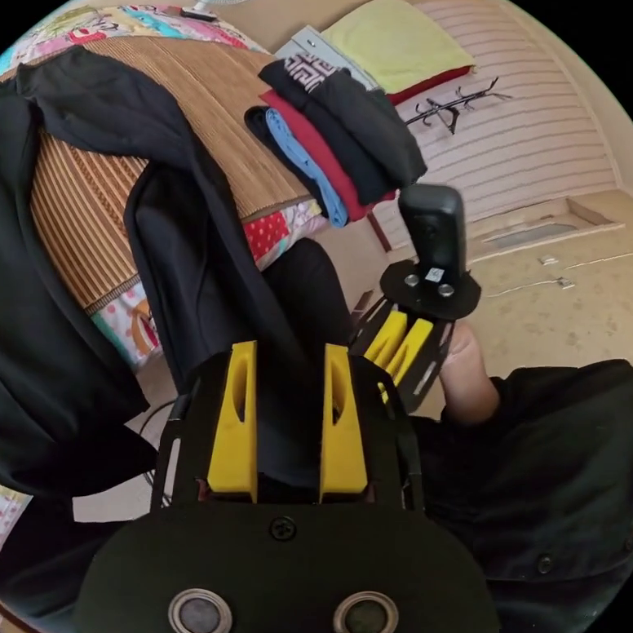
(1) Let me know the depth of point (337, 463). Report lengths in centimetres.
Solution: 6.2 centimetres.
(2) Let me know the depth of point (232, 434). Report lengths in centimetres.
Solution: 6.7 centimetres.
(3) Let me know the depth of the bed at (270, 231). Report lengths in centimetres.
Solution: 41.9 centimetres.
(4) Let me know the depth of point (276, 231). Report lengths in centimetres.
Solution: 43.4 centimetres.
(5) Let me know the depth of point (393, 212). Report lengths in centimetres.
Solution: 249.8 centimetres.
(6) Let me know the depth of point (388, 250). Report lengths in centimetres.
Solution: 284.4 centimetres.
